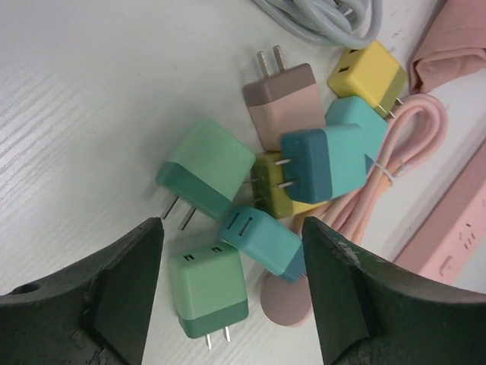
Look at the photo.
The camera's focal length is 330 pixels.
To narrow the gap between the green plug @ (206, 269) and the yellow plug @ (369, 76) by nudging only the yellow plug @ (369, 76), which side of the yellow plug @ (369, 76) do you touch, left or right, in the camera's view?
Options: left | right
right
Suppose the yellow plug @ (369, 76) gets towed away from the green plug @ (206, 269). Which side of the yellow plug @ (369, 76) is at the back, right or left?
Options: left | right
left
